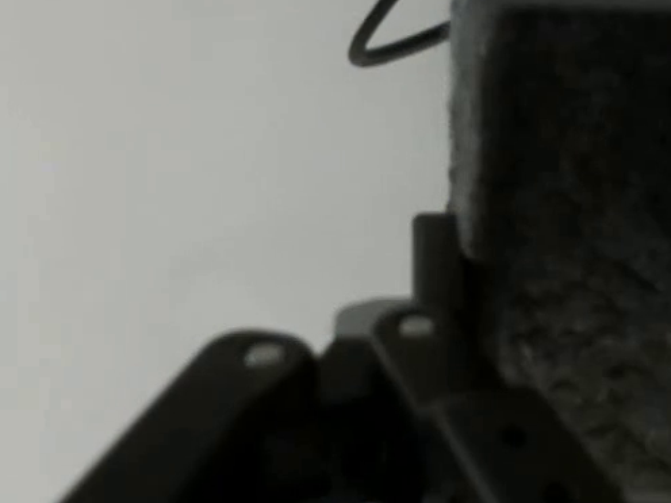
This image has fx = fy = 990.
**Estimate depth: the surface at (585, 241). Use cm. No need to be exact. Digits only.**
14

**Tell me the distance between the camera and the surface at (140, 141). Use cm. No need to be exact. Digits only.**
22

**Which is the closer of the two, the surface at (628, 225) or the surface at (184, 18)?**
surface at (628, 225)

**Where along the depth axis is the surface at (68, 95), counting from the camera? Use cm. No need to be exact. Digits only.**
22

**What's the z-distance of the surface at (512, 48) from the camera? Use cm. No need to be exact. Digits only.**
14

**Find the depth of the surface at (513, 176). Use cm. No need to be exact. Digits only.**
14

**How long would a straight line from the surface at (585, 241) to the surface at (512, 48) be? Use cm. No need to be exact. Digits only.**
3

